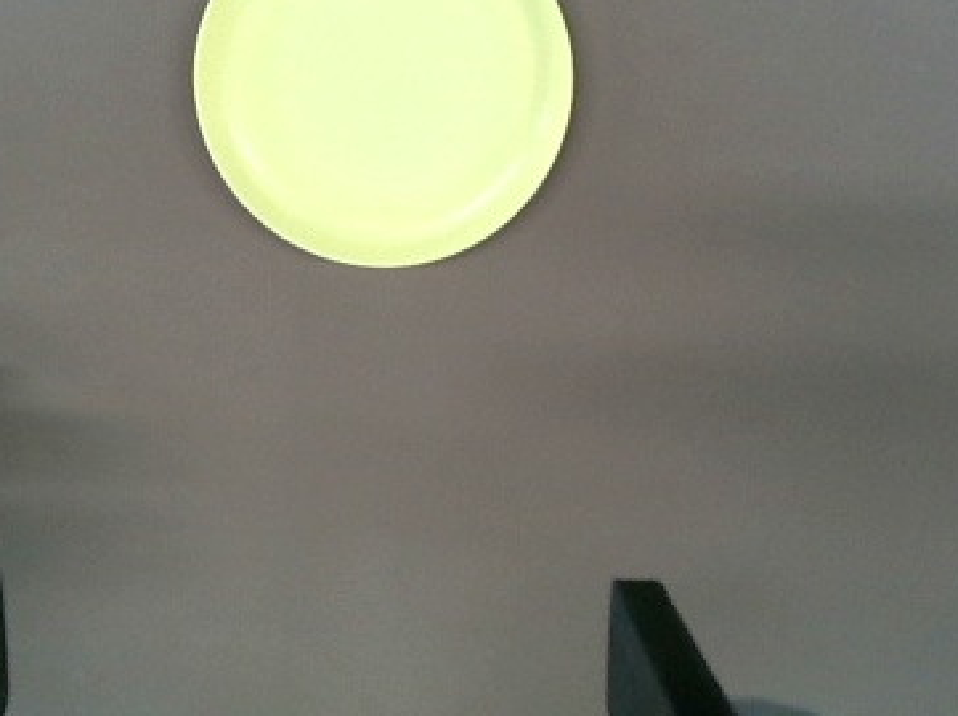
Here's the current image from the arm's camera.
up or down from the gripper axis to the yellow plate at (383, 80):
Up.
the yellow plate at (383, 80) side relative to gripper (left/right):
Right.
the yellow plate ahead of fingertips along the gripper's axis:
366 millimetres.
